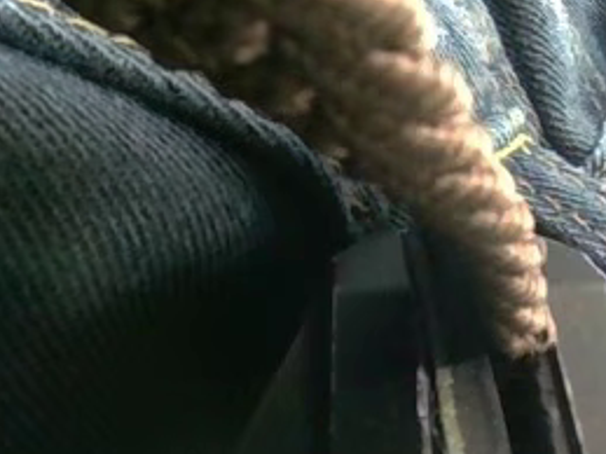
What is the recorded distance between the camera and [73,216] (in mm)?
74

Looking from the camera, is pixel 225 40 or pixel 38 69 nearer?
pixel 225 40

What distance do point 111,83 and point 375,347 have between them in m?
0.033

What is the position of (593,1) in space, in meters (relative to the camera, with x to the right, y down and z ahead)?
(0.059, -0.046, 0.182)

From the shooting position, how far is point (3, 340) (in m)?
0.071

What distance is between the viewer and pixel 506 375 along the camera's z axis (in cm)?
6.7

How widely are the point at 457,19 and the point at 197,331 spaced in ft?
0.254

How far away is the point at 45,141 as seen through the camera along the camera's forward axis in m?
0.073

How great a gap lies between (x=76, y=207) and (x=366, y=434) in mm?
30

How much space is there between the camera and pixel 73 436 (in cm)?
7.4

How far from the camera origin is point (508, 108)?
0.144 m

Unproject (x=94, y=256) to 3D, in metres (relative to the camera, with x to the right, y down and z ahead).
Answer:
(-0.017, 0.002, 0.075)

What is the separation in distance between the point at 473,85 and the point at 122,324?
7.8 cm

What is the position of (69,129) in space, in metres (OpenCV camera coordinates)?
(-0.019, -0.008, 0.075)

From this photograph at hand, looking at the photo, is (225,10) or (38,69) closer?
(225,10)

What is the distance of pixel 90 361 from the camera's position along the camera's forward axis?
7.5 cm

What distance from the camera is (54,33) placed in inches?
3.05

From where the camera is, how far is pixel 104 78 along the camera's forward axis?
0.081 meters
